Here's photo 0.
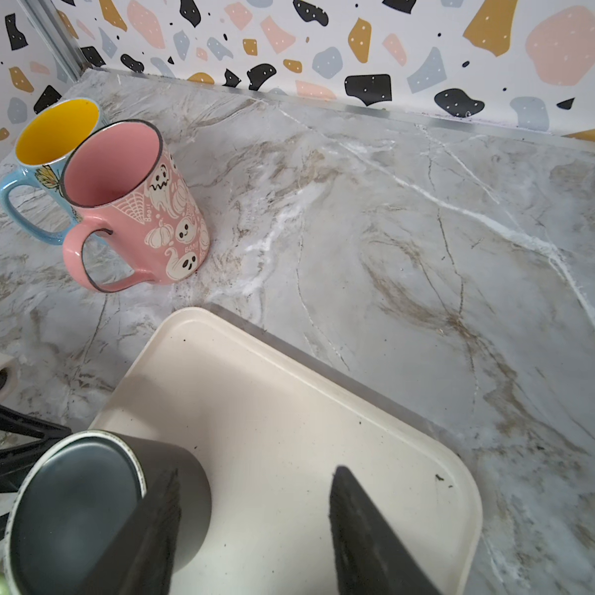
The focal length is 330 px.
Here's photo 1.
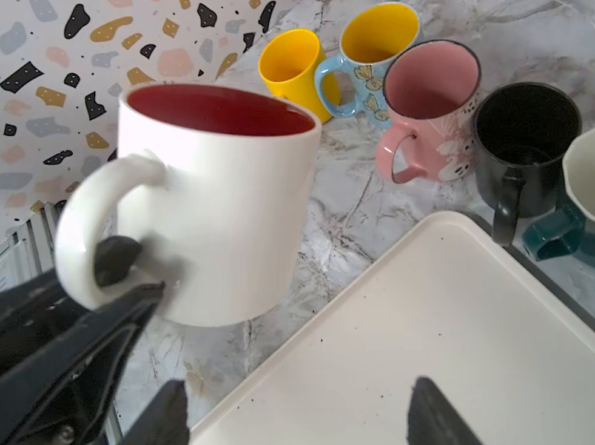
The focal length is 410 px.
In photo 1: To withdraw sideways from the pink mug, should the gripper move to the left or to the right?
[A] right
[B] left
[B] left
